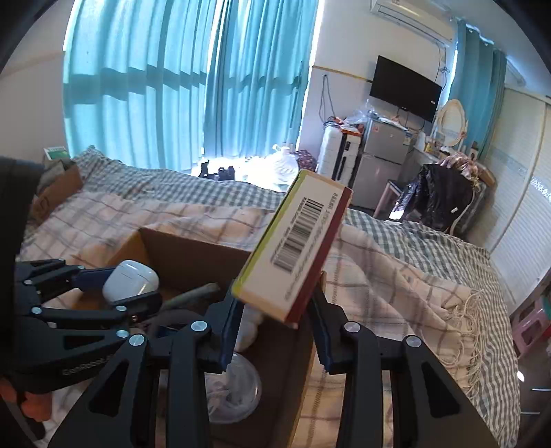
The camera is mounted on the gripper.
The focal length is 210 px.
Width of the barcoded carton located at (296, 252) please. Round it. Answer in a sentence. The span of the barcoded carton located at (296, 252) from edge to edge is 3 cm.
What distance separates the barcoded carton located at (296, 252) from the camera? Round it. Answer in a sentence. The camera is separated from the barcoded carton located at (296, 252) by 8 cm.
